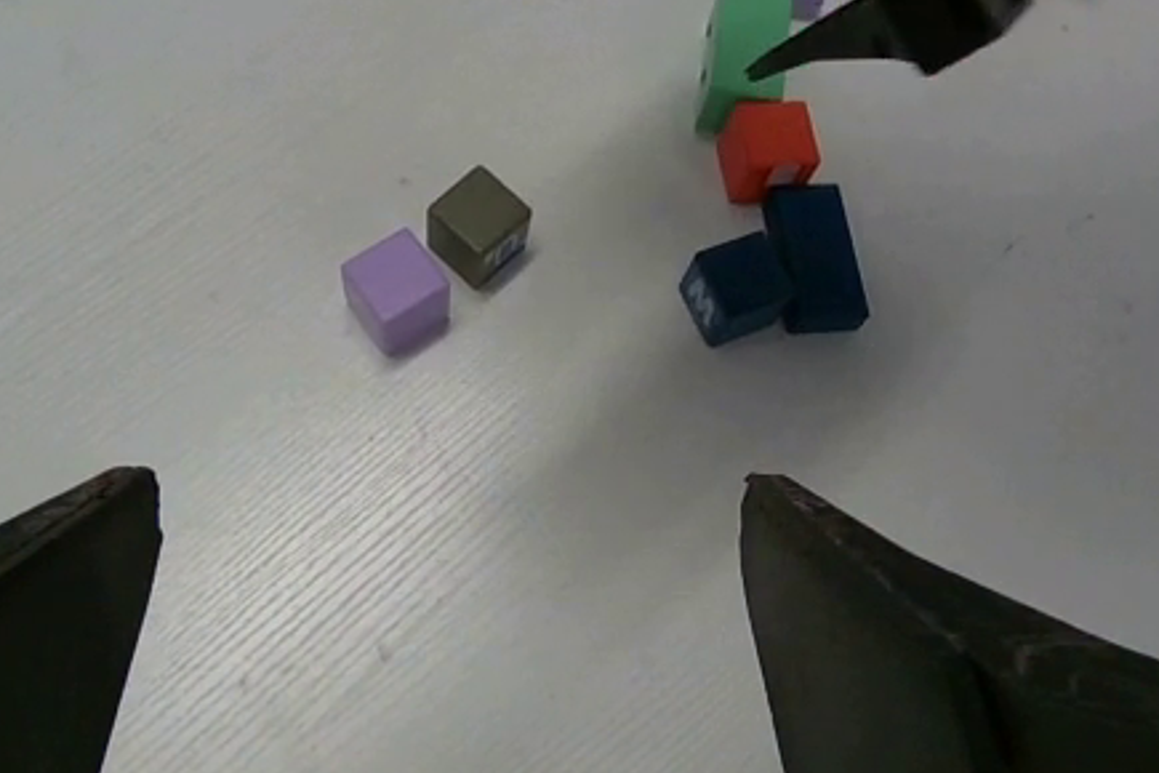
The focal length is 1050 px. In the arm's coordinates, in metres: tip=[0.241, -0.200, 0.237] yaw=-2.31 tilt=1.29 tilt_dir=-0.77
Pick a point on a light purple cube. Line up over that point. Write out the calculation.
Light purple cube: pixel (398, 286)
Going straight down, the gripper lands at: (416, 687)
Offset right in the picture: about -0.010 m
Offset up in the picture: about 0.136 m
Picture right, in the arm's axes = (cos(yaw), sin(yaw)) = (cos(-2.31), sin(-2.31)) = (-0.674, -0.739)
Picture up, in the arm's axes = (-sin(yaw), cos(yaw)) = (0.739, -0.674)
Move = offset right * picture right + offset up * picture up = -0.010 * (-0.674, -0.739) + 0.136 * (0.739, -0.674) = (0.107, -0.084) m
Target = tip + move = (0.241, -0.200) + (0.107, -0.084) = (0.348, -0.284) m
Length of the move = sqrt(0.107^2 + (-0.084)^2) = 0.136 m
Lined up already (within 0.02 m)? 0.136 >= 0.02, so no
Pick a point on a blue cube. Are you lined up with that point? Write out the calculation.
Blue cube: pixel (734, 289)
Going straight down, the gripper lands at: (416, 687)
Offset right in the picture: about 0.114 m
Offset up in the picture: about 0.139 m
Picture right, in the arm's axes = (cos(yaw), sin(yaw)) = (cos(-2.31), sin(-2.31)) = (-0.674, -0.739)
Picture up, in the arm's axes = (-sin(yaw), cos(yaw)) = (0.739, -0.674)
Move = offset right * picture right + offset up * picture up = 0.114 * (-0.674, -0.739) + 0.139 * (0.739, -0.674) = (0.026, -0.178) m
Target = tip + move = (0.241, -0.200) + (0.026, -0.178) = (0.267, -0.378) m
Length of the move = sqrt(0.026^2 + (-0.178)^2) = 0.180 m
Lined up (within 0.02 m)? 0.180 >= 0.02, so no
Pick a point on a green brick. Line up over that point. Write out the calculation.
Green brick: pixel (752, 9)
Going straight down, the gripper lands at: (416, 687)
Offset right in the picture: about 0.132 m
Offset up in the picture: about 0.268 m
Picture right, in the arm's axes = (cos(yaw), sin(yaw)) = (cos(-2.31), sin(-2.31)) = (-0.674, -0.739)
Picture up, in the arm's axes = (-sin(yaw), cos(yaw)) = (0.739, -0.674)
Move = offset right * picture right + offset up * picture up = 0.132 * (-0.674, -0.739) + 0.268 * (0.739, -0.674) = (0.109, -0.278) m
Target = tip + move = (0.241, -0.200) + (0.109, -0.278) = (0.350, -0.478) m
Length of the move = sqrt(0.109^2 + (-0.278)^2) = 0.299 m
Lined up already (within 0.02 m)? 0.299 >= 0.02, so no
